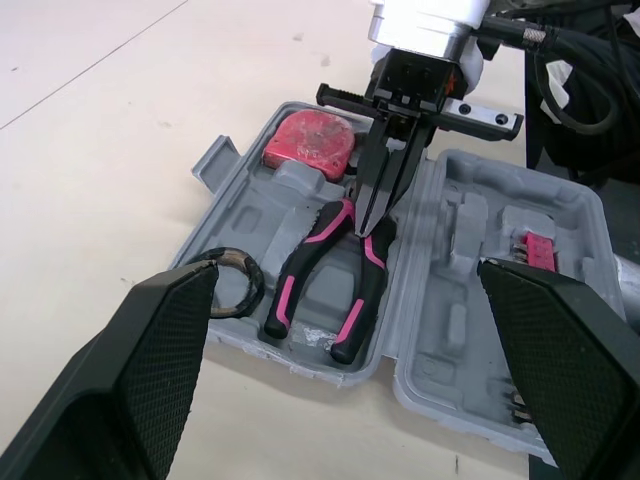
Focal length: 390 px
The red tape measure near x=305, y=143: less than 40 centimeters from camera?
Options: Yes | No
Yes
Given pixel x=505, y=431 and pixel x=207, y=178, return the one farther from the camera.
Options: pixel x=505, y=431 | pixel x=207, y=178
pixel x=207, y=178
For this image, is pixel x=461, y=258 less than 37 centimeters away from the camera?
Options: No | Yes
Yes
what depth is pixel x=35, y=84 at
Options: 33.8 centimeters | 49.6 centimeters
33.8 centimeters
What's the distance from my viewpoint to pixel x=582, y=377?
Options: 6.4 centimeters | 3.9 centimeters
6.4 centimeters
